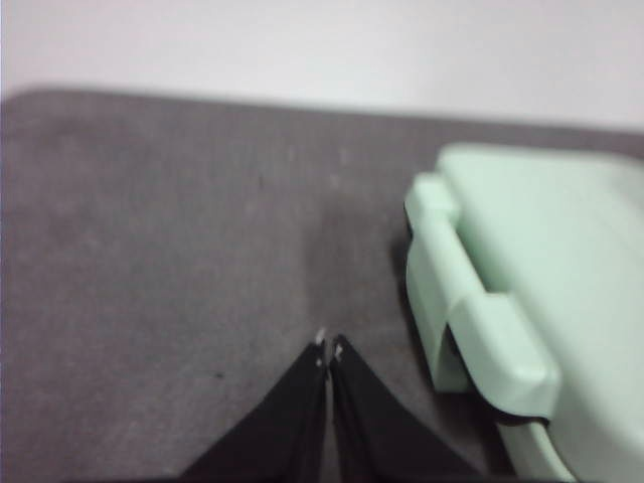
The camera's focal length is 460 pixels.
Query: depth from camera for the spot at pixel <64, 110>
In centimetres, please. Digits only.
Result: 55.9
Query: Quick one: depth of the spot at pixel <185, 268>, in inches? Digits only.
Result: 12.6
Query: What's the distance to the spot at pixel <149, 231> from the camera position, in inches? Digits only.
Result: 13.9
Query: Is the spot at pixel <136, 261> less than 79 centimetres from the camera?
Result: yep
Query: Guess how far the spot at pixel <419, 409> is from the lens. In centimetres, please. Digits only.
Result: 24.3
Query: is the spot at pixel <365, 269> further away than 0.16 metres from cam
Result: yep
